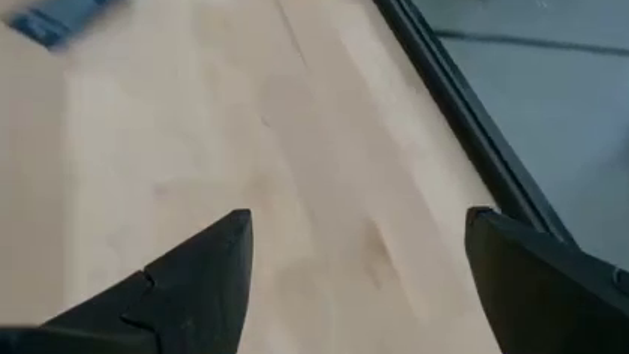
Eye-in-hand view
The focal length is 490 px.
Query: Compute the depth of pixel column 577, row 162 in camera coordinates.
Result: 192.1 centimeters
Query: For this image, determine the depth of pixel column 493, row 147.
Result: 39.2 centimeters
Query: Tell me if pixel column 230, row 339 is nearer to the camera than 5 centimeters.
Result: no
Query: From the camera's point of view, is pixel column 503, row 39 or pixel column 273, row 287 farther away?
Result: pixel column 503, row 39
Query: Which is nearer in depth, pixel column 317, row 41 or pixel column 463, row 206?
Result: pixel column 463, row 206
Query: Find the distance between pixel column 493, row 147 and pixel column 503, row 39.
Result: 224.5 centimeters
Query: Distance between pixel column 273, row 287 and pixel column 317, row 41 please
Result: 24.8 centimeters
